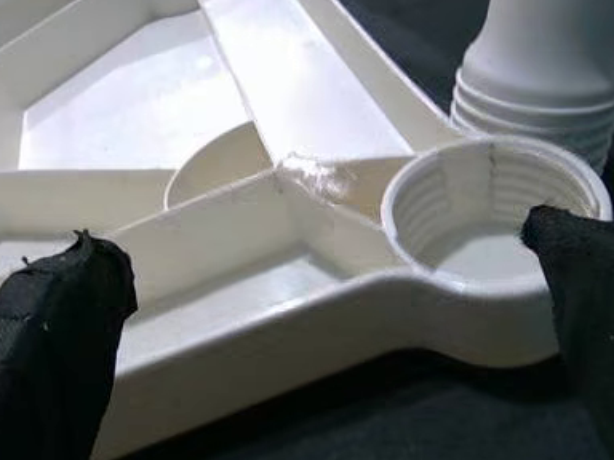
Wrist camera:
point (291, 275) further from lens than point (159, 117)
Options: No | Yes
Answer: No
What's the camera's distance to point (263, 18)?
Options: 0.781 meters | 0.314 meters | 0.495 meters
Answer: 0.314 meters
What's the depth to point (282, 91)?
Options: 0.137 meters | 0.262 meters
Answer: 0.262 meters
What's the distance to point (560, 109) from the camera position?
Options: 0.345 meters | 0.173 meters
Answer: 0.173 meters
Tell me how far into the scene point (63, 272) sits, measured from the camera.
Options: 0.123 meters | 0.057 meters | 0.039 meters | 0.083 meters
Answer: 0.083 meters
